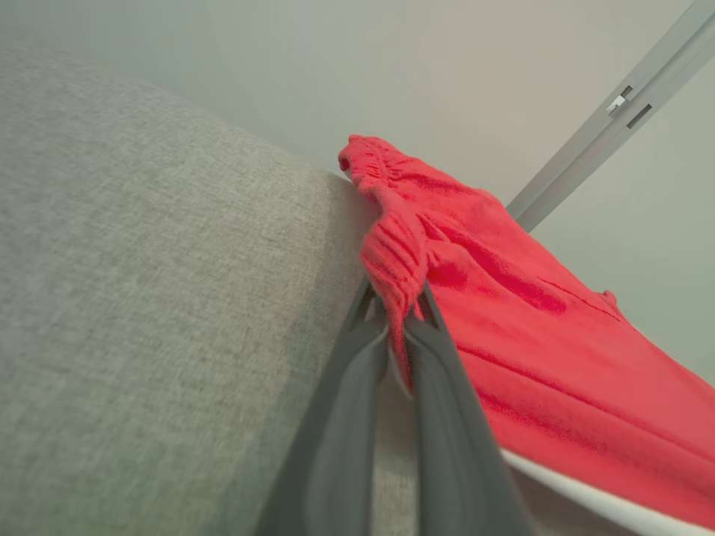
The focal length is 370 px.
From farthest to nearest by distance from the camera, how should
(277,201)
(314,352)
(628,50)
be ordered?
(628,50), (277,201), (314,352)

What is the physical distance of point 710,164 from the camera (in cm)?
44.4

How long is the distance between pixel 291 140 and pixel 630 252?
0.554 m

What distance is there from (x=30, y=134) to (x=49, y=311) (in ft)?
0.227

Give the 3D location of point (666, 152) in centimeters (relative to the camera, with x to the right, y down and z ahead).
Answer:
(40.8, -15.2, 44.3)

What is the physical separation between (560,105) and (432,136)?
0.159 metres

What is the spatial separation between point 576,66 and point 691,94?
0.482 feet

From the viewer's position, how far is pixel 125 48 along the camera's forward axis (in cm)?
42.5

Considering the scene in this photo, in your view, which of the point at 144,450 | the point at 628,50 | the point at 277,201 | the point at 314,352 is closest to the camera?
the point at 144,450

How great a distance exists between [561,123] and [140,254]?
491mm

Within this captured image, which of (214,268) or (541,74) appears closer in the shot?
(214,268)

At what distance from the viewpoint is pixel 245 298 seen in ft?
0.390

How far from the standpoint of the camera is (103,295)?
0.323 feet

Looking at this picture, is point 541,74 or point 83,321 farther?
point 541,74

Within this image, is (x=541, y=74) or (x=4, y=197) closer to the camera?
(x=4, y=197)

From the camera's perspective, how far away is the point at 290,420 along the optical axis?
9.9cm

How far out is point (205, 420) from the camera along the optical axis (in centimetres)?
9.0

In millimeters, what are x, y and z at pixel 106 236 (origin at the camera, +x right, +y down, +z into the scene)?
(-73, -9, 110)

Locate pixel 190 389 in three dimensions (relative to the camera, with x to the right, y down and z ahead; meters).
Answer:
(-0.041, 0.030, 0.093)

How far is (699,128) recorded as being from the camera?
16.30 inches

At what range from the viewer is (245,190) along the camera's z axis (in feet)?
0.505

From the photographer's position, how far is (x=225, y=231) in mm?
133
